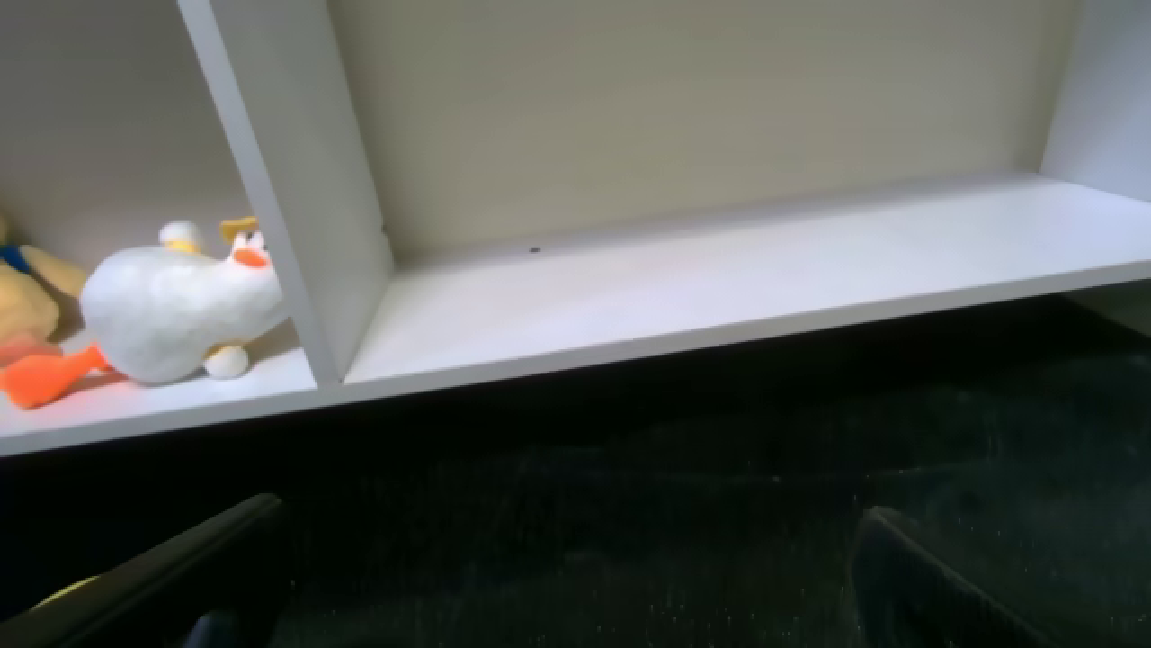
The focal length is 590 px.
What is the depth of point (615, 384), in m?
0.426
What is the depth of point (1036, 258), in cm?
35.2
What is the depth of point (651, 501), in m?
0.327
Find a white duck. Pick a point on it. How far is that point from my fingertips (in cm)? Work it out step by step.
Where the fingertips would meet: at (574, 511), depth ≈ 9.9 cm
White duck: at (171, 312), depth ≈ 31.2 cm
Ahead = object depth − fingertip depth = 31.2 − 9.9 = 21.3 cm
Right of the fingertips ≈ -21.4 cm
Down from the fingertips ≈ -4.0 cm
Total distance = √(ahead² + right² + down²) = √(21.3² + (-21.4)² + (-4.0)²) = 30.5 cm
